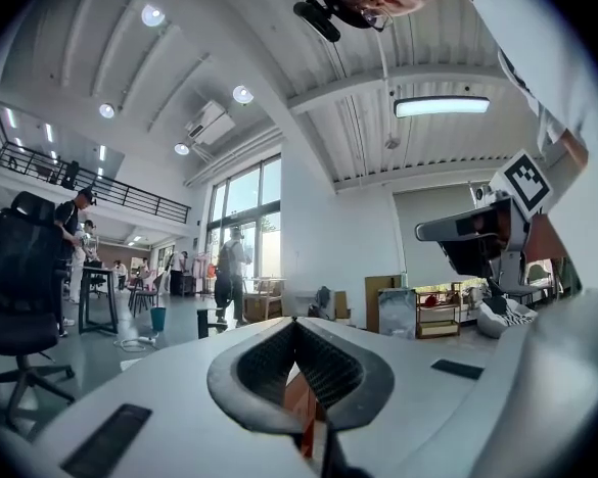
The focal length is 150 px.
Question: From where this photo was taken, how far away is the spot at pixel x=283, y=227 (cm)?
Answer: That's 380.6 cm.

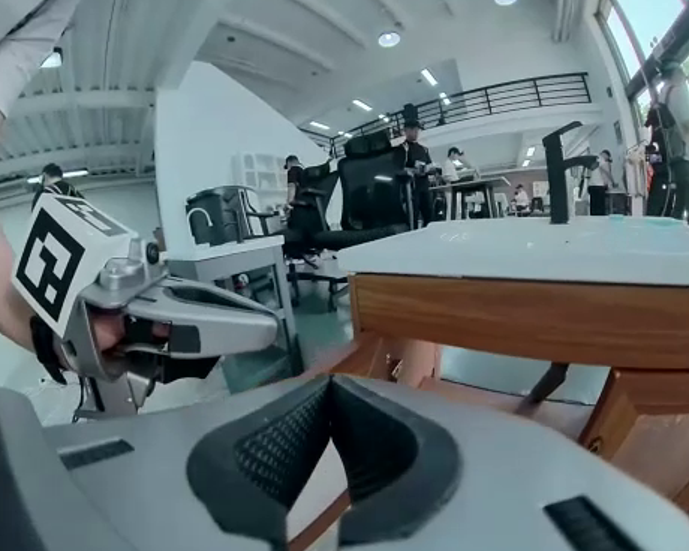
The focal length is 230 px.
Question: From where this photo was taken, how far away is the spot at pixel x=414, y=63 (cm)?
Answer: That's 499.5 cm.

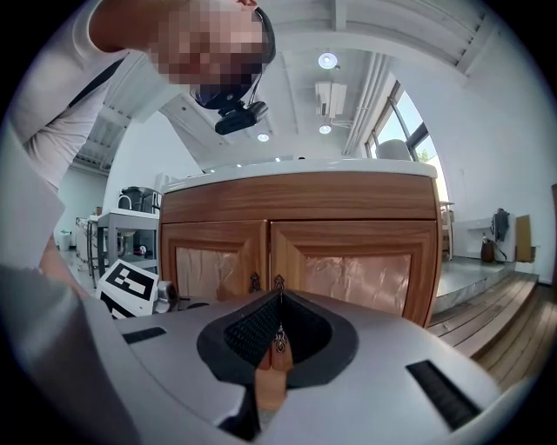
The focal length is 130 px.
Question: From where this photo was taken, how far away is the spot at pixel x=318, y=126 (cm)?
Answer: That's 598.7 cm.

